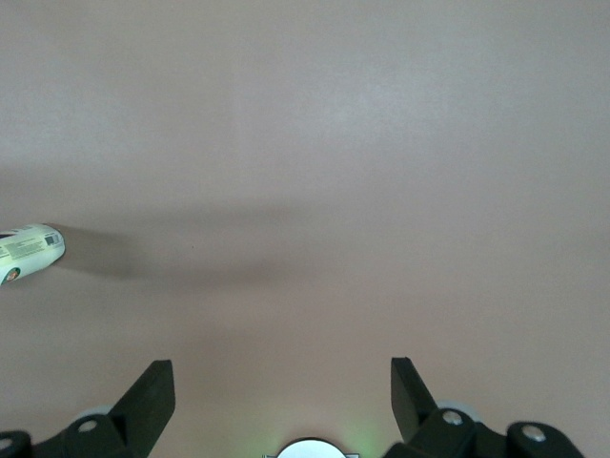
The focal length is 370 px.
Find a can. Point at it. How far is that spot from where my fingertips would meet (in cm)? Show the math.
Where the fingertips would meet: at (283, 364), depth ~ 16.4 cm
Can: at (30, 247), depth ~ 55.1 cm
Forward = object depth - fingertip depth = 55.1 - 16.4 = 38.7 cm
Right of the fingertips ~ -40.6 cm
Down from the fingertips ~ -3.4 cm
Straight-line distance = sqrt(forward**2 + right**2 + down**2) = sqrt(38.7**2 + (-40.6)**2 + (-3.4)**2) = 56.2 cm
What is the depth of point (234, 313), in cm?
64.8
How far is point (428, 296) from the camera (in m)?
0.635
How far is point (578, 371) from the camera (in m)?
0.661
